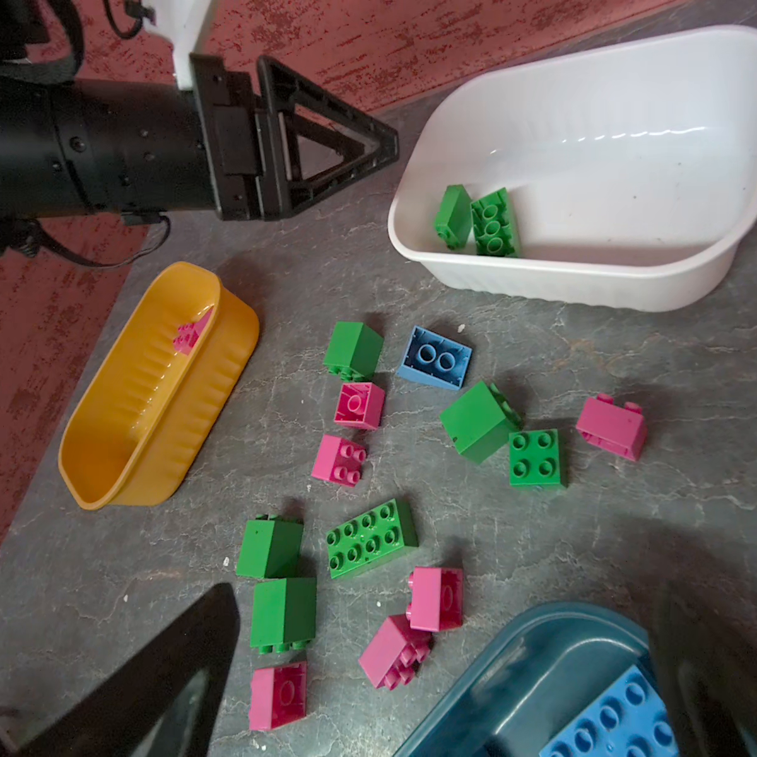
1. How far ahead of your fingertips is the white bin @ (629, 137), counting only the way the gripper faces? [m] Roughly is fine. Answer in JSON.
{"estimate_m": 0.30}
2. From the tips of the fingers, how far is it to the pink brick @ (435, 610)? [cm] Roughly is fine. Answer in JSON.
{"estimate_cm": 17}
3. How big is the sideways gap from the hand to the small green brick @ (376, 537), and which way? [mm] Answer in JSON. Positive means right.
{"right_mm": -40}
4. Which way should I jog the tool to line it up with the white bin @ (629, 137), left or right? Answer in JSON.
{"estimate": "right"}
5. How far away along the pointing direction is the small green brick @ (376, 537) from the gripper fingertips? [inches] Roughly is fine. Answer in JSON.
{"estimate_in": 6}
